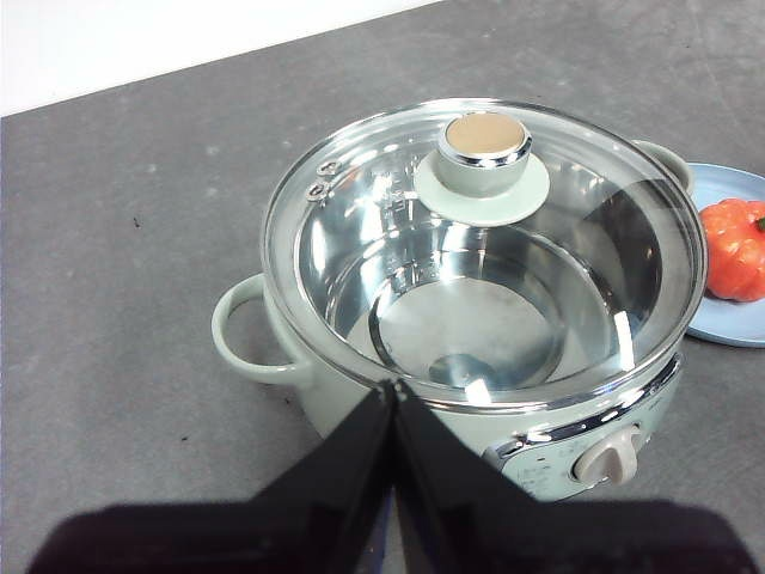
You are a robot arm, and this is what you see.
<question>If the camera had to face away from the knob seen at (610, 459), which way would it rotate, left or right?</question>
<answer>left</answer>
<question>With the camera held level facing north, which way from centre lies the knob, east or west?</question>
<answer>east</answer>
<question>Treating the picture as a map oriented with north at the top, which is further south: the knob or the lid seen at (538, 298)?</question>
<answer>the knob</answer>
